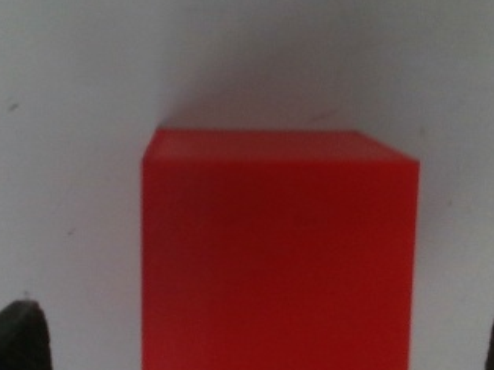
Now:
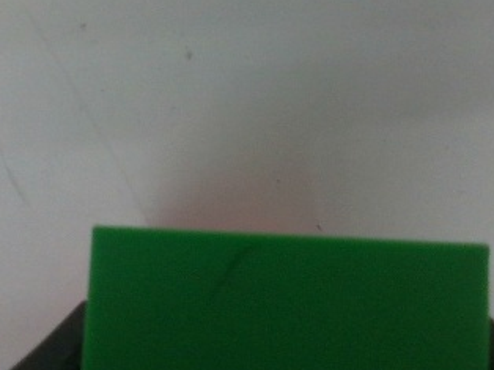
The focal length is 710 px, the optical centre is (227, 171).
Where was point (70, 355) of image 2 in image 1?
on the gripper
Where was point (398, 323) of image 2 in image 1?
moved
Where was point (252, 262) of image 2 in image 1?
moved
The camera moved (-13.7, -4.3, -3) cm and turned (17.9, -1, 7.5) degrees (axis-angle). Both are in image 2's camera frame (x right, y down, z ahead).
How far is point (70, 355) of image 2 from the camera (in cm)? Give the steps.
In image 1: it moves with the camera, so can't triangulate
Depth by eye ~ 9.6 cm
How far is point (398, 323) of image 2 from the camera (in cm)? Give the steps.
In image 1: it moved, so can't triangulate
Depth by eye ~ 9.6 cm
